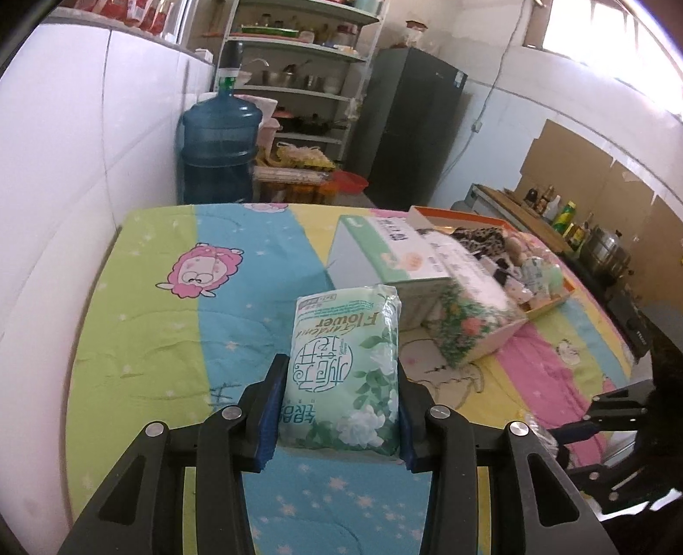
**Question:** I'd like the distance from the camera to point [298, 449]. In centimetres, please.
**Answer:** 8.1 cm.

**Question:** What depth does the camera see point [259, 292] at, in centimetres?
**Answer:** 23.1 cm.

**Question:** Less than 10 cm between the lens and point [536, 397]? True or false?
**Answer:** False.

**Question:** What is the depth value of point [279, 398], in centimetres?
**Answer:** 8.9 cm.

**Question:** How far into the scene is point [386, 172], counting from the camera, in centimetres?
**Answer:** 196.7 cm.

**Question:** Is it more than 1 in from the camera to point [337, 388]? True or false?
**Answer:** True.

